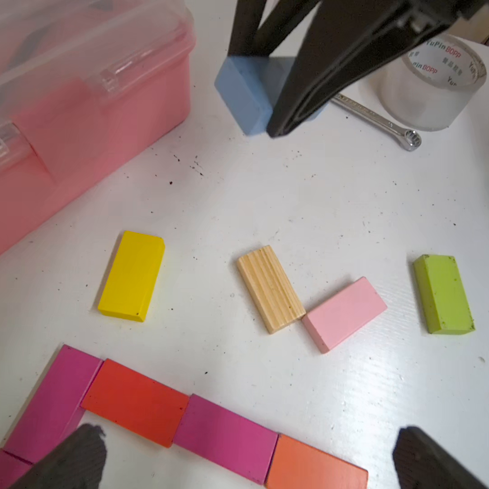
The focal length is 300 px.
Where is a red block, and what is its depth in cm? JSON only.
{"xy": [136, 403], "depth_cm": 18.8}
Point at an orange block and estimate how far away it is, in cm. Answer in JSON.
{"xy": [317, 477], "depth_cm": 18.3}
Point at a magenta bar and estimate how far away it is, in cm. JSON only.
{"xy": [54, 403], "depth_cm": 18.3}
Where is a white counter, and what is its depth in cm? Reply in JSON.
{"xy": [311, 196], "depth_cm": 28.0}
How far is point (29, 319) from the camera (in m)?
0.21
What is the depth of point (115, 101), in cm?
21.7
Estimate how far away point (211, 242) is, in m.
0.25
